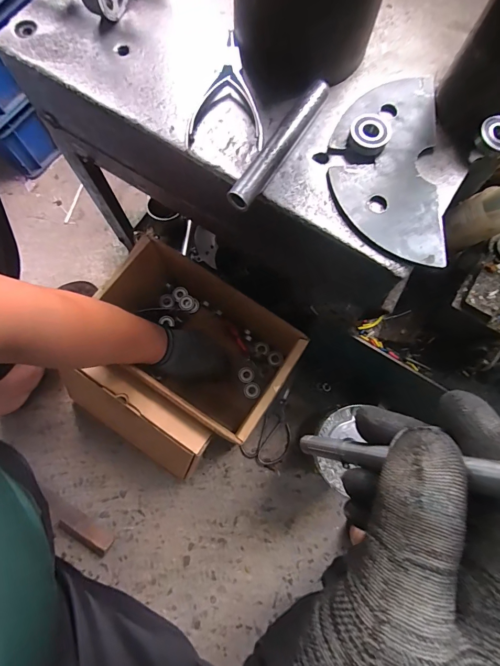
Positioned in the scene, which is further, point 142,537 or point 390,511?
point 142,537

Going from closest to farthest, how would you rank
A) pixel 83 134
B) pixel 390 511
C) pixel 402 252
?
1. pixel 390 511
2. pixel 402 252
3. pixel 83 134

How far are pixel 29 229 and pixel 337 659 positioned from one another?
3.007ft

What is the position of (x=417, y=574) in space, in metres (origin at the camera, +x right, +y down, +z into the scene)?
(0.049, 0.070, 0.103)

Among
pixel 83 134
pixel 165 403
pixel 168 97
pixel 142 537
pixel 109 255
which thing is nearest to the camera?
pixel 168 97

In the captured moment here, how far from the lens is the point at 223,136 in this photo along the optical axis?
332mm

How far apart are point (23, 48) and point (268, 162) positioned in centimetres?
27.4

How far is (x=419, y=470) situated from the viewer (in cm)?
11.7

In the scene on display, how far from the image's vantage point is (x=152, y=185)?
1.374 ft

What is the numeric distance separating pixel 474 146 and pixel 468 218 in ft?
0.252

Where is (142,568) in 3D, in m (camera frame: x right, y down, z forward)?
(-0.195, 0.426, 0.645)

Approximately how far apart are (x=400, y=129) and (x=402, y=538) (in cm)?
34.7

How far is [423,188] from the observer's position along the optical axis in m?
0.316

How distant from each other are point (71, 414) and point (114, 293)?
0.296 meters

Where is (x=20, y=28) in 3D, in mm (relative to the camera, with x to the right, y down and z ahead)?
(-229, -305, 357)

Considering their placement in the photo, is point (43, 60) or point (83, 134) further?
point (83, 134)

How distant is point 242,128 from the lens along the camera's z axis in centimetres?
33.5

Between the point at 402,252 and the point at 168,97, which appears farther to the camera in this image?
the point at 168,97

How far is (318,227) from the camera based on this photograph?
0.311 m

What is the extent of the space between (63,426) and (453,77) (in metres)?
0.775

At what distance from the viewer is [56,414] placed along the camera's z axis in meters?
0.699

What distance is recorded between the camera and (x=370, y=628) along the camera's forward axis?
0.101m

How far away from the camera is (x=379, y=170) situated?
1.045 feet
